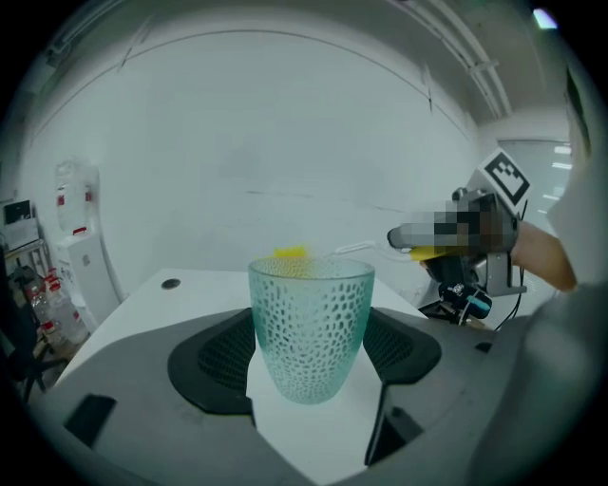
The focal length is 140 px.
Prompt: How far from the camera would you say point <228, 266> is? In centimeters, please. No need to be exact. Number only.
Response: 70

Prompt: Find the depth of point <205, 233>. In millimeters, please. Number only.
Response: 634

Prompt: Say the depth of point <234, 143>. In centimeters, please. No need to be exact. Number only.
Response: 56

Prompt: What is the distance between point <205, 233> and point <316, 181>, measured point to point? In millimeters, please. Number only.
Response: 623

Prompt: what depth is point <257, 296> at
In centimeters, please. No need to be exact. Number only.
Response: 6

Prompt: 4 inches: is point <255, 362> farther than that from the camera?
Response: yes

